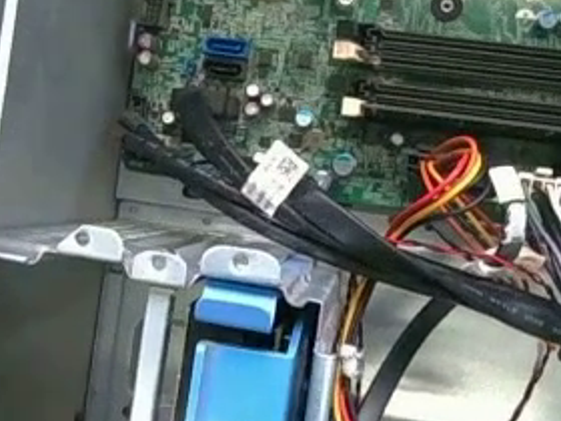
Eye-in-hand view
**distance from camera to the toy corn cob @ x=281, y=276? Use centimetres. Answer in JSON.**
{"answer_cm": null}

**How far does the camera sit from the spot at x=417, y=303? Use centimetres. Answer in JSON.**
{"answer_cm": 32.6}

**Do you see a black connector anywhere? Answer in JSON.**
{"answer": true}

